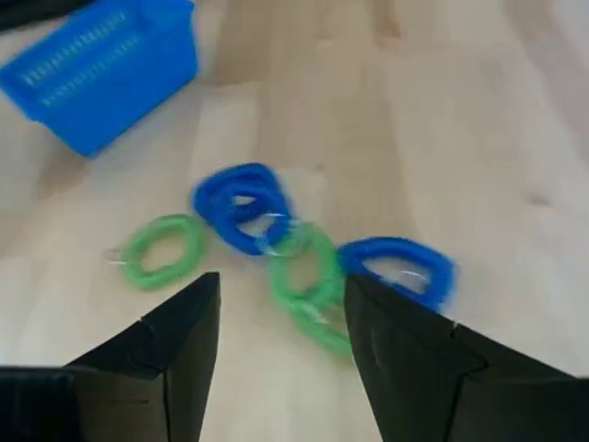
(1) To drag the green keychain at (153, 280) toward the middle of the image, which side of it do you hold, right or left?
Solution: Right.
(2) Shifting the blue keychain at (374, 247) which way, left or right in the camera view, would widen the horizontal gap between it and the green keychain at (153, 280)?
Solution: Right.
